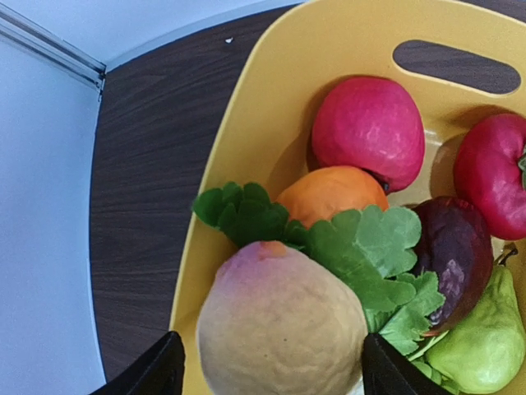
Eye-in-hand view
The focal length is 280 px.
For the yellow tub @ column 325, row 41 versus the dark purple fruit @ column 454, row 247 in the camera frame, the vertical direction is up.
The side of the image the dark purple fruit @ column 454, row 247 must move toward to reach the yellow tub @ column 325, row 41 is the left.
